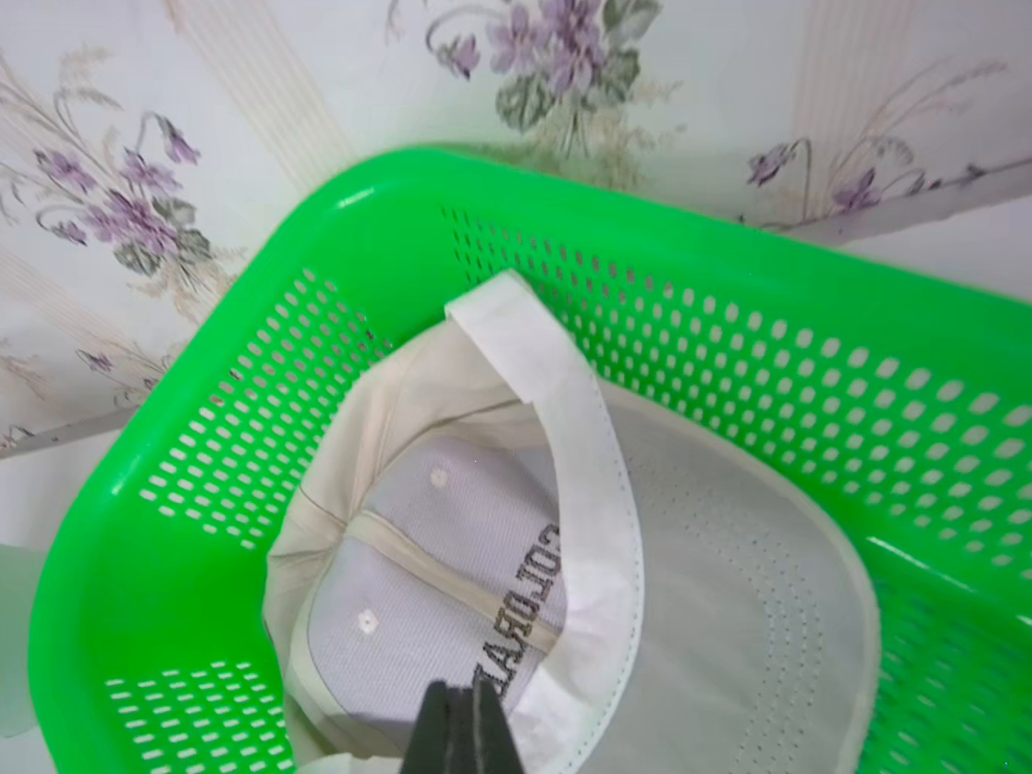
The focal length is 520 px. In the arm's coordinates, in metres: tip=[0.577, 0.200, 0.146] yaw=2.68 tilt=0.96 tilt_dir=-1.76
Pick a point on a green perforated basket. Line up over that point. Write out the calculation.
Green perforated basket: at (974, 422)
Where the gripper would land: (558, 694)
Gap right in the picture ≈ 0.126 m
Gap up in the picture ≈ 0.065 m
Picture right, in the arm's axes = (cos(yaw), sin(yaw)) = (cos(2.68), sin(2.68)) = (-0.895, 0.445)
Picture up, in the arm's axes = (-sin(yaw), cos(yaw)) = (-0.445, -0.895)
Move = gap right × picture right + gap up × picture up = 0.126 × (-0.895, 0.445) + 0.065 × (-0.445, -0.895) = (-0.142, -0.002) m
Goal = tip + move = (0.577, 0.200) + (-0.142, -0.002) = (0.435, 0.198) m
Length of the move = √((-0.142)² + (-0.002)²) = 0.142 m
Lined up already (within 0.02 m)? 0.142 ≥ 0.02, so no
